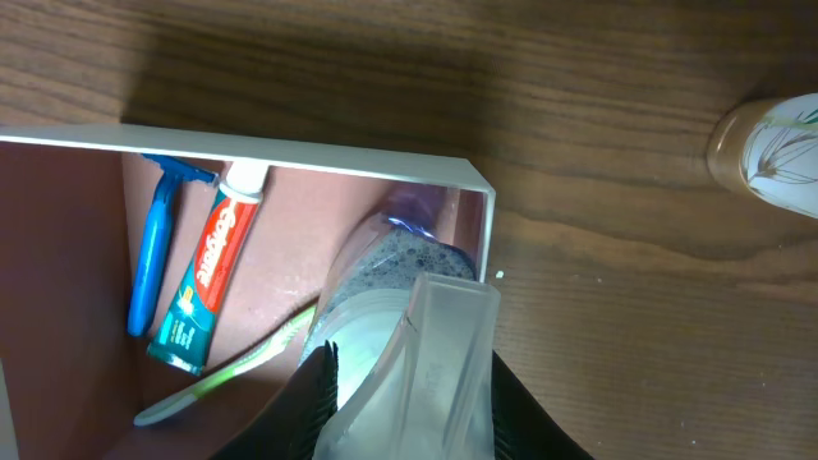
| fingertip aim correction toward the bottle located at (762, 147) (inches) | right 6, up 1 |
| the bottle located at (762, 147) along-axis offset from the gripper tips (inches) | 4 |
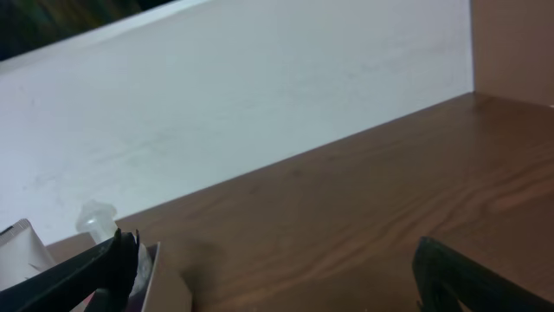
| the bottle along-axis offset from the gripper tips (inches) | 5 |
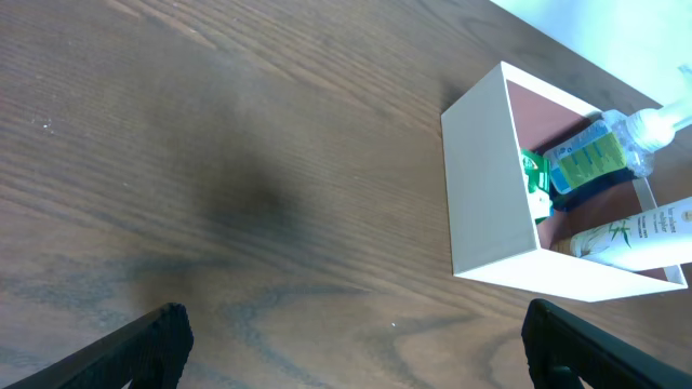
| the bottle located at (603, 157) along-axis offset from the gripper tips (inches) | 11 |
